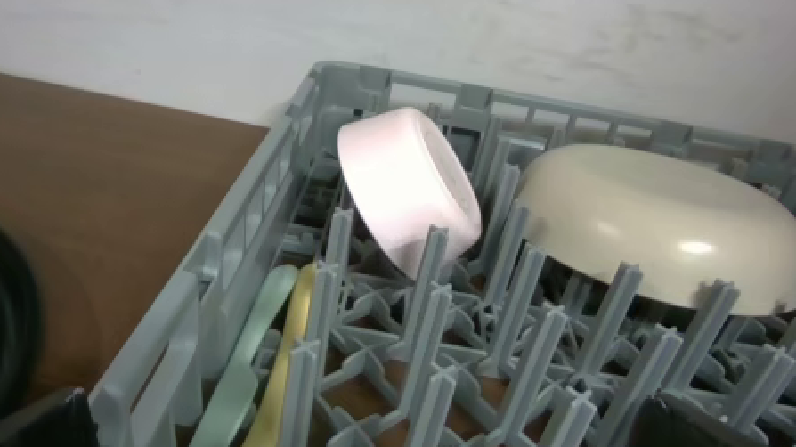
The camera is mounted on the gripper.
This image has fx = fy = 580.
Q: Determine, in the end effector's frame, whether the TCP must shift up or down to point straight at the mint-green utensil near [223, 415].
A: Down
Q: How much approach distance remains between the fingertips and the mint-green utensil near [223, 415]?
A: 5.1 in
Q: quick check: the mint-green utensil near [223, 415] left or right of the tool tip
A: Left
